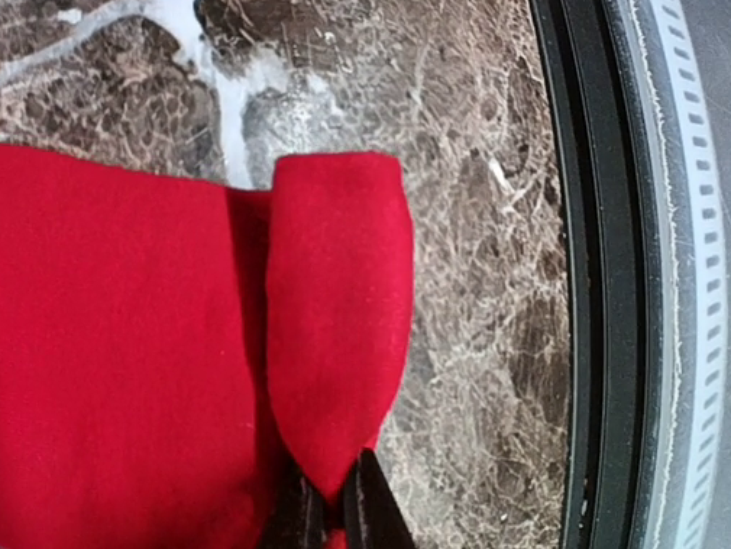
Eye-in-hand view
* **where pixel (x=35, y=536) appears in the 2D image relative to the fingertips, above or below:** Below
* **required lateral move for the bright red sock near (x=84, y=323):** Left
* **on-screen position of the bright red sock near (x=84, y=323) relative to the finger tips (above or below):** Above
